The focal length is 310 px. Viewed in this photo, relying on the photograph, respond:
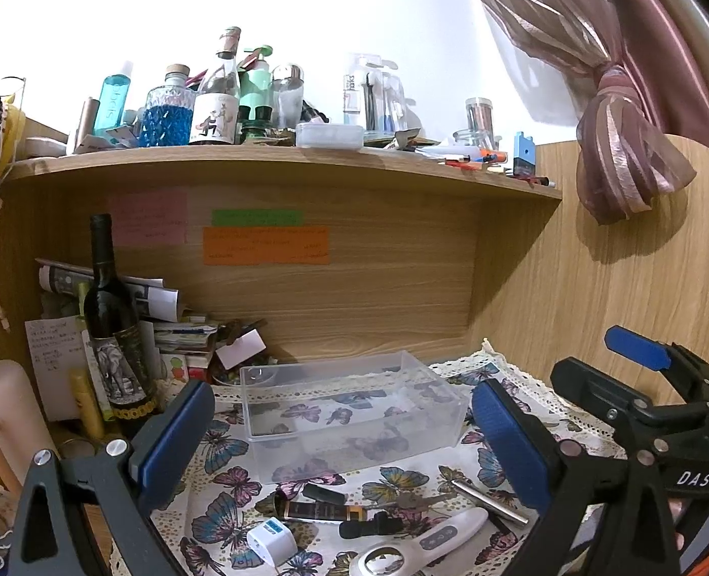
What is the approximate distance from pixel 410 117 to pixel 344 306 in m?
0.387

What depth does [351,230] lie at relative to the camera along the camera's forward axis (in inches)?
20.82

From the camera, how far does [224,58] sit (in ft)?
0.867

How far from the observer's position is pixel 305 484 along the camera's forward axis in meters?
0.286

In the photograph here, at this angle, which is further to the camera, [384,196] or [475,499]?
[384,196]

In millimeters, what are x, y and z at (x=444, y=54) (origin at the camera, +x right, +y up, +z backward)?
(204, 515, -523)

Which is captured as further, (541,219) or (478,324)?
(478,324)

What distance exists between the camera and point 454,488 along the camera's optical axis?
11.12 inches

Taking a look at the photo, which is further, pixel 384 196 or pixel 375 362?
pixel 384 196

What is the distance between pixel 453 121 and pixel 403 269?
0.338m

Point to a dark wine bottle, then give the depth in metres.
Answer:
(113, 320), 0.263 metres

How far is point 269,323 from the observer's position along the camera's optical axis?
51.6 centimetres

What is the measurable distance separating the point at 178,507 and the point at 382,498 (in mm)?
214

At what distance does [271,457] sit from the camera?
10.58 inches

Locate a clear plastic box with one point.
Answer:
[351,406]

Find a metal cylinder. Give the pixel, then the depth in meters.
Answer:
(487,502), 0.244 meters

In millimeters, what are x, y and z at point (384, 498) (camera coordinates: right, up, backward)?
(34, -222, -274)

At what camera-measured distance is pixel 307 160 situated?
10.90 inches

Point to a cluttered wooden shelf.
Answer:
(288, 166)

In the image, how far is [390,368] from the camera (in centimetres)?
49.1

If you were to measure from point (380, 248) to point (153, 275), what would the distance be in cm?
39.6

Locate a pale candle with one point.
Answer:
[1,412]

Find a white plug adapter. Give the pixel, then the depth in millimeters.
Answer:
(270, 541), 178 millimeters
